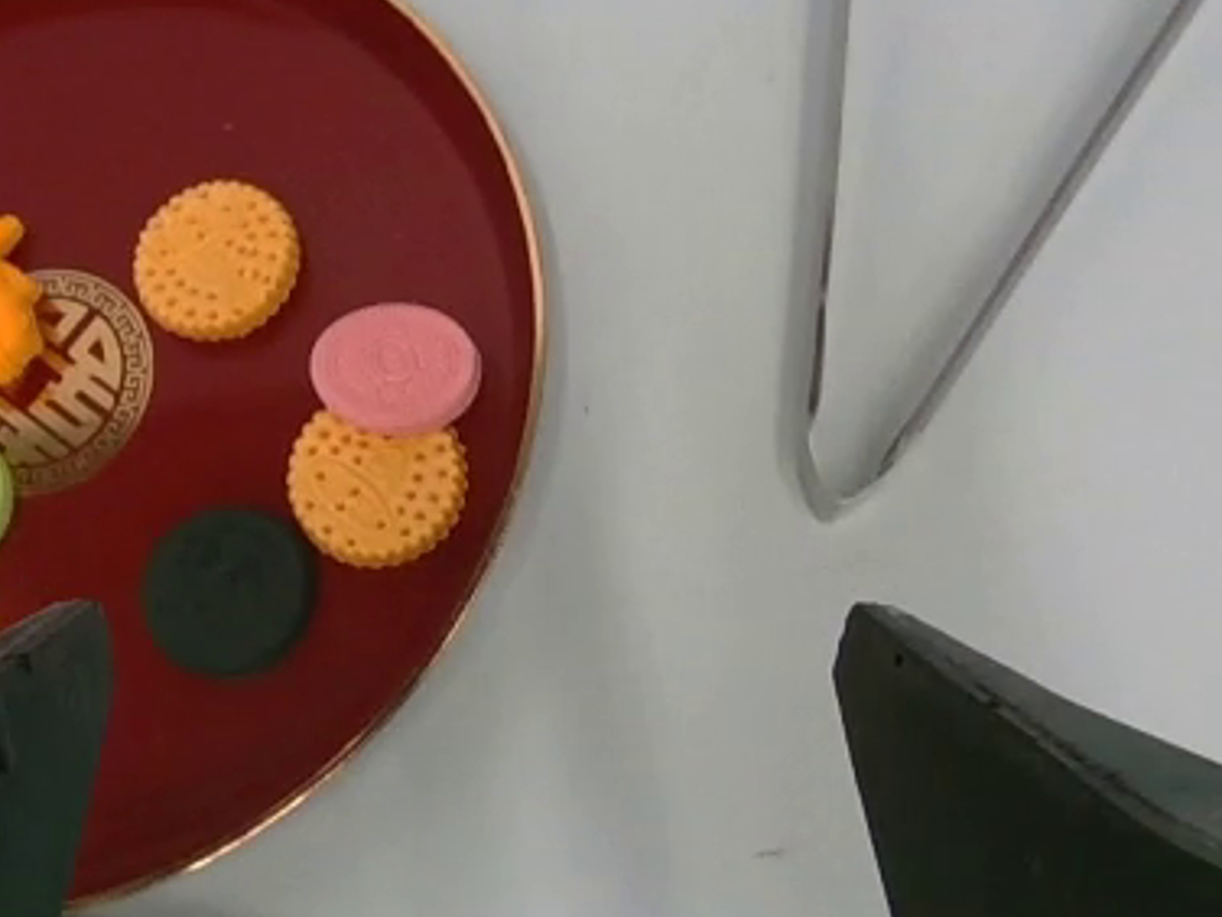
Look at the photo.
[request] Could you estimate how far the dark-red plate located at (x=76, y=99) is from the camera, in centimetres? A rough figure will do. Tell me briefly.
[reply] The dark-red plate located at (x=76, y=99) appears at a camera distance of 40 cm.
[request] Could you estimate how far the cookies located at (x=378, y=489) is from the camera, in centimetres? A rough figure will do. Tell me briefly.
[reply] The cookies located at (x=378, y=489) appears at a camera distance of 33 cm.
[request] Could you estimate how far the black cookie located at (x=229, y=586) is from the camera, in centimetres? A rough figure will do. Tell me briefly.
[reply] The black cookie located at (x=229, y=586) appears at a camera distance of 33 cm.
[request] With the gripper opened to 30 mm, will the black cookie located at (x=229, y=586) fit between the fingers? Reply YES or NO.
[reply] NO
